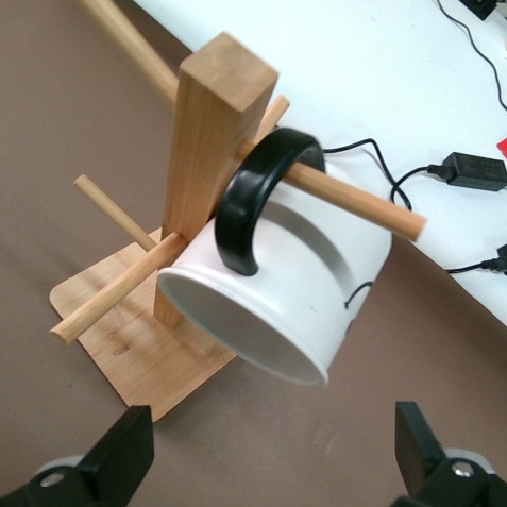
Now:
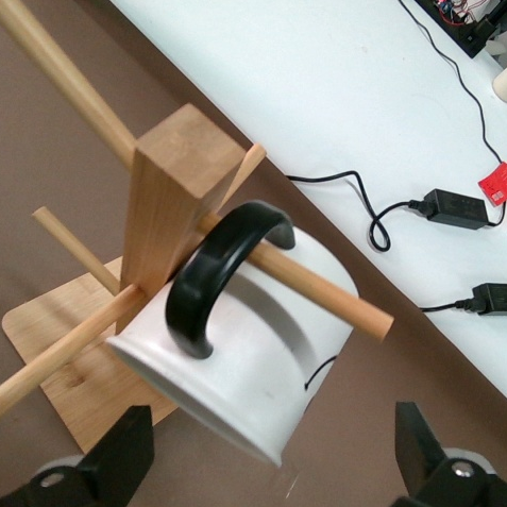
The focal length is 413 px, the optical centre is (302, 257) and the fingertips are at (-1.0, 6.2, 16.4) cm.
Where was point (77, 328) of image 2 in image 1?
[128, 270]
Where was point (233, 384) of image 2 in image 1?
[280, 297]
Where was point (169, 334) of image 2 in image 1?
[219, 255]
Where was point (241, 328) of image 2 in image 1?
[284, 249]
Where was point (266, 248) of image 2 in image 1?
[301, 168]
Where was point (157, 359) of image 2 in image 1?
[210, 278]
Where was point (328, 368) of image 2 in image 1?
[365, 293]
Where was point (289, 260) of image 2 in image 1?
[324, 176]
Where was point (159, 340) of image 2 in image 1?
[210, 264]
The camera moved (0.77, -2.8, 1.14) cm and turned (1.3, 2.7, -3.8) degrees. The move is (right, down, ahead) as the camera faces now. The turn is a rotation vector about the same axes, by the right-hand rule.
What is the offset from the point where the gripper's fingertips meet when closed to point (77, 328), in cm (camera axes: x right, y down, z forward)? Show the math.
Same point in image 1: (128, 270)
Lens distortion: small
Without the rotation = (128, 270) rotated by (-1.3, -2.7, 3.8) degrees = (104, 267)
Disparity in y = 267 − 328 = -61 px
Pixels from centre = 267 − 257 = 10 px
Depth = (focal length × move down − pixels from centre × move ahead) ÷ disparity = (413 × (-2.8) − 10 × 1.14) ÷ (-61) = (-1156.4 − 11.4) ÷ (-61) = -1167.8 ÷ (-61) = 19.1 cm
Right of the camera = (x − centre x) × depth ÷ focal length = (77 − 302) × 19.1 ÷ 413 = -10.4 cm
Down from the camera = (y − centre y) × depth ÷ focal length = (328 − 257) × 19.1 ÷ 413 = 3.3 cm
From the fingertips = (right, down, depth) − fingertips = (-10.4, 3.3, 19.1) − (-1.0, 6.2, 16.4) = (-9.4, -2.9, 2.7) cm
Between the fingers? no
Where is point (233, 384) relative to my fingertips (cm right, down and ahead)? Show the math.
Same point in image 1: (280, 297)
Lens distortion: small
Without the rotation = (280, 297) rotated by (-1.3, -2.7, 3.8) degrees = (257, 304)
Disparity in y = 304 − 384 = -80 px
Pixels from centre = 304 − 257 = 47 px
Depth = (focal length × move down − pixels from centre × move ahead) ÷ disparity = (413 × (-2.8) − 47 × 1.14) ÷ (-80) = (-1156.4 − 53.58) ÷ (-80) = -1209.98 ÷ (-80) = 15.1 cm
Right of the camera = (x − centre x) × depth ÷ focal length = (233 − 302) × 15.1 ÷ 413 = -2.5 cm
Down from the camera = (y − centre y) × depth ÷ focal length = (384 − 257) × 15.1 ÷ 413 = 4.6 cm
From the fingertips = (right, down, depth) − fingertips = (-2.5, 4.6, 15.1) − (-1.0, 6.2, 16.4) = (-1.5, -1.6, -1.3) cm
Between the fingers? maybe
